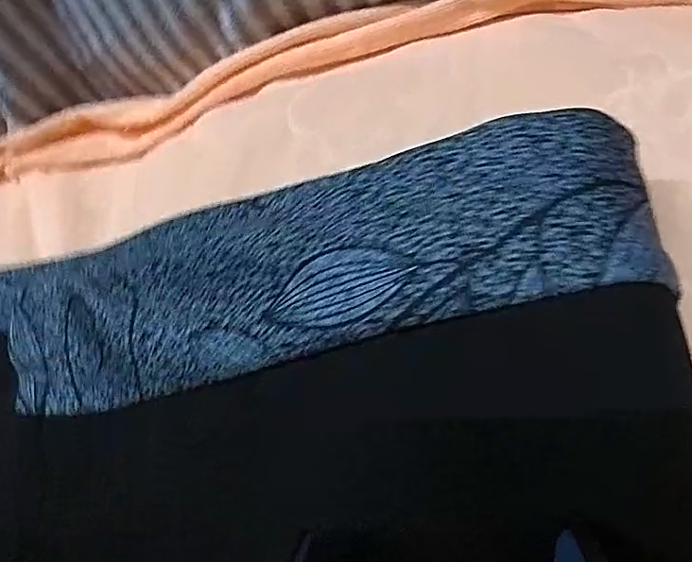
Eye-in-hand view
the grey patterned strip at column 353, row 280 observed depth = 15.3 cm
the point at column 267, row 264 observed depth = 16.8 cm
the point at column 681, row 392 observed depth = 11.7 cm
the point at column 626, row 177 observed depth = 13.9 cm
the point at column 463, row 91 observed depth = 22.7 cm
the point at column 558, row 95 observed depth = 20.9 cm
